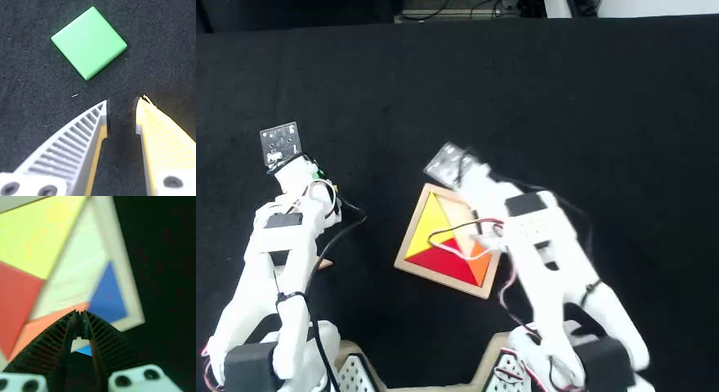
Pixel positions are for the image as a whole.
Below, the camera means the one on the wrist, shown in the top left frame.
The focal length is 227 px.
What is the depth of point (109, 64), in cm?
14.7
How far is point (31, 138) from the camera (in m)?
0.14
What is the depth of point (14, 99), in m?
0.14
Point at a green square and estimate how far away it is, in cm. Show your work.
Position in the image: (89, 41)
Edges: (72, 21), (107, 64)
Span in the image = √((107 − 72)² + (64 − 21)²) = 55 px
True span ≈ 3.4 cm
Distance from the camera = focal length × true span / span in the image = 227 × 3.4 / 55 = 14.0 cm
